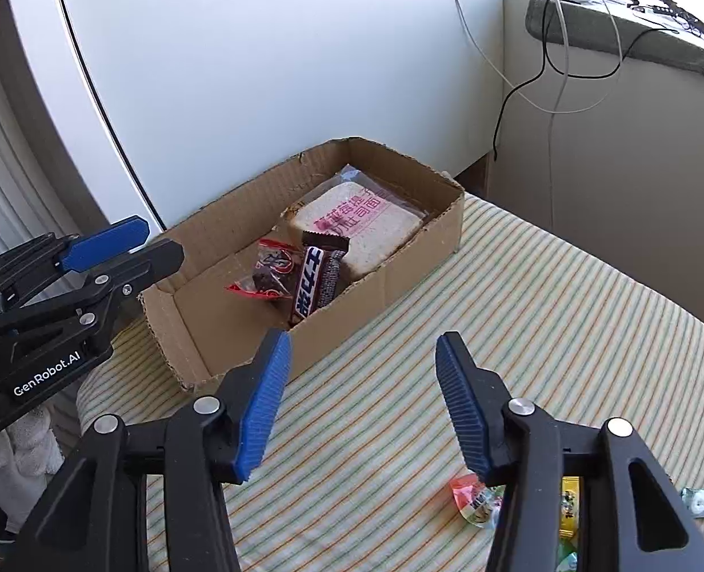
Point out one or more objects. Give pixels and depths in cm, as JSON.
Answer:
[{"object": "cardboard box", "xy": [404, 254], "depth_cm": 24.3}, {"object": "bread pack", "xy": [358, 226], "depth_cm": 29.0}, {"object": "striped cloth", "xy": [558, 323], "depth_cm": 24.3}, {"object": "small candy", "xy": [267, 271], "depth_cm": 27.4}, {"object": "chocolate bar", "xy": [315, 283], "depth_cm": 25.8}]

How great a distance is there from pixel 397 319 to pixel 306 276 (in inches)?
3.08

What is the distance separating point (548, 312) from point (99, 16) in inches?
16.78

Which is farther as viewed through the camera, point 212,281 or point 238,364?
point 212,281

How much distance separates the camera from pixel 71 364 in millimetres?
97

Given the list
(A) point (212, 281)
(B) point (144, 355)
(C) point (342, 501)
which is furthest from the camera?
(A) point (212, 281)

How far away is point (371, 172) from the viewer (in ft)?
1.174

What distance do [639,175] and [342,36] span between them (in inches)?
19.68

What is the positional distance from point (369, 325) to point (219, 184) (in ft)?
0.647

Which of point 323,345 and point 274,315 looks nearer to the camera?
point 323,345

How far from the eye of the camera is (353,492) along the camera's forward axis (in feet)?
0.637

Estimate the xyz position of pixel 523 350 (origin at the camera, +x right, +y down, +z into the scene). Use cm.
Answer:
(12.7, 5.0, 23.8)

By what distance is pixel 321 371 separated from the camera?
0.256 metres

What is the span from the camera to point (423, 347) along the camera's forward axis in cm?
25.7

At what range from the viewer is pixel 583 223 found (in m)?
0.546

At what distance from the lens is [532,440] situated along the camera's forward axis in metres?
0.064

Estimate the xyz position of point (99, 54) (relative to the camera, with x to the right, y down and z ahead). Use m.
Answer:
(-0.197, -0.170, 0.173)

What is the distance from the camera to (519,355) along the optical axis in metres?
0.236
